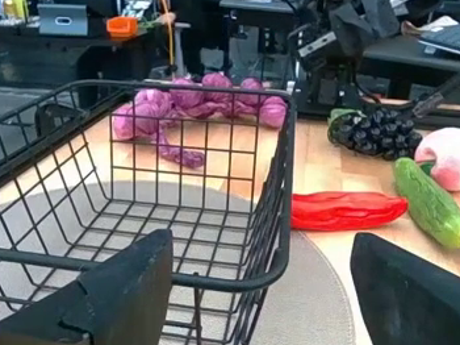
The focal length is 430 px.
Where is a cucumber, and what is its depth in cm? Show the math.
Position in the image: (437, 213)
Edges: (413, 220), (444, 189)
Span in the image = sqrt((444 - 413)**2 + (220 - 189)**2) = 44 px
Real span ~ 4.5 cm
Depth = focal length * real span / span in the image = 430 * 4.5 / 44 = 44.0 cm
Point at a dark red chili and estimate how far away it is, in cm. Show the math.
Position in the image: (325, 211)
Edges: (349, 192), (349, 229)
Span in the image = 229 - 192 = 37 px
Real span ~ 3.9 cm
Depth = focal length * real span / span in the image = 430 * 3.9 / 37 = 45.3 cm
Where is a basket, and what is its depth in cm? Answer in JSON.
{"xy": [71, 190], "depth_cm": 47.5}
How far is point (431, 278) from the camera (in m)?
0.077
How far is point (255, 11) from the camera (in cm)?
132.9
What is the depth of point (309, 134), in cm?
71.4
